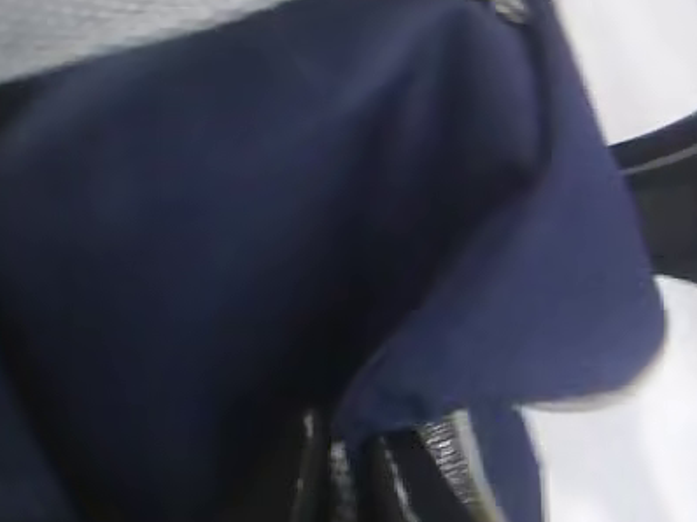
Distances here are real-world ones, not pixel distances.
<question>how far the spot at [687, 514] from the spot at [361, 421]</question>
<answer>I get 52.3 centimetres.</answer>
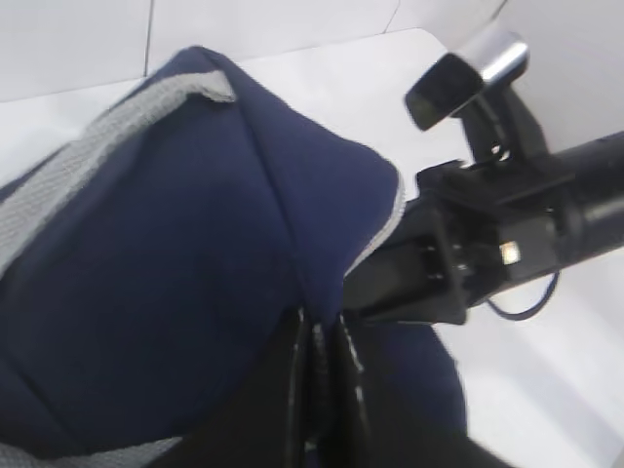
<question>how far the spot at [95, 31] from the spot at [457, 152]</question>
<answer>I get 46.8 centimetres.</answer>
